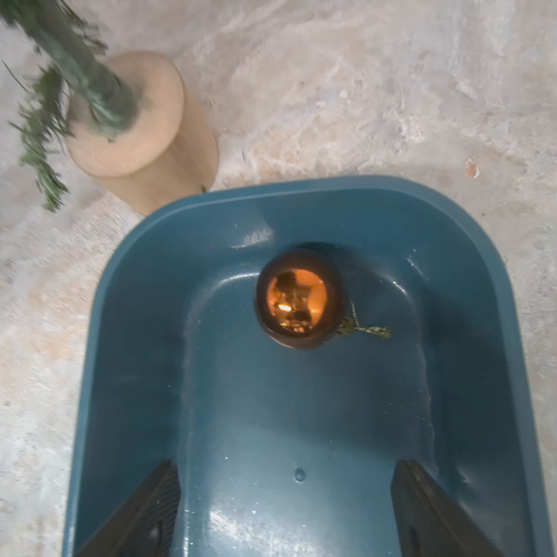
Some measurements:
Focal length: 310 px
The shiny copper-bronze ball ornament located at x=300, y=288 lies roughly 82 millimetres from the fingertips.
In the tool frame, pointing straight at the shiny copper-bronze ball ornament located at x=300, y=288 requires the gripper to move up.
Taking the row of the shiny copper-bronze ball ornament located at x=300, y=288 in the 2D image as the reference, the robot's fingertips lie below it.
